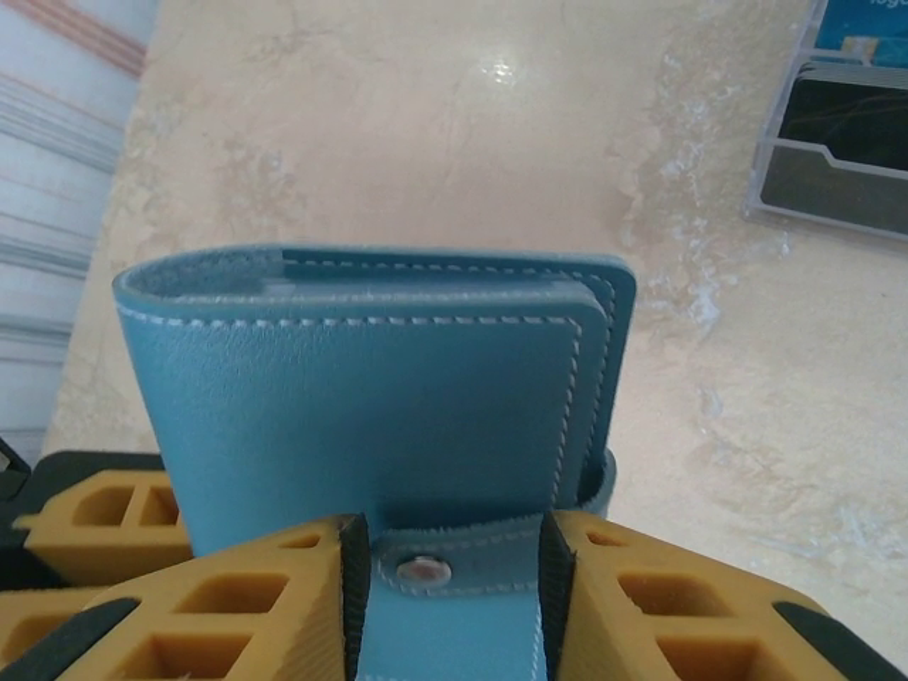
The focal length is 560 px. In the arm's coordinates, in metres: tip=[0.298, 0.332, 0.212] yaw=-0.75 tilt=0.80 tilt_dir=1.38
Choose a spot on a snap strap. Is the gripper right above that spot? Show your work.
Snap strap: pixel (468, 572)
Spot straight below the gripper: (461, 536)
Gap right in the picture ≈ -0.002 m
Gap up in the picture ≈ -0.007 m
Picture right, in the arm's axes = (cos(yaw), sin(yaw)) = (cos(-0.75), sin(-0.75)) = (0.732, -0.682)
Picture up, in the arm's axes = (-sin(yaw), cos(yaw)) = (0.682, 0.732)
Move = gap right × picture right + gap up × picture up = -0.002 × (0.732, -0.682) + (-0.007) × (0.682, 0.732) = (-0.006, -0.004) m
Target = tip + move = (0.298, 0.332) + (-0.006, -0.004) = (0.292, 0.328) m
Distance to move = √((-0.006)² + (-0.004)²) = 0.007 m
Lined up (within 0.02 m)? 0.007 < 0.02, so yes
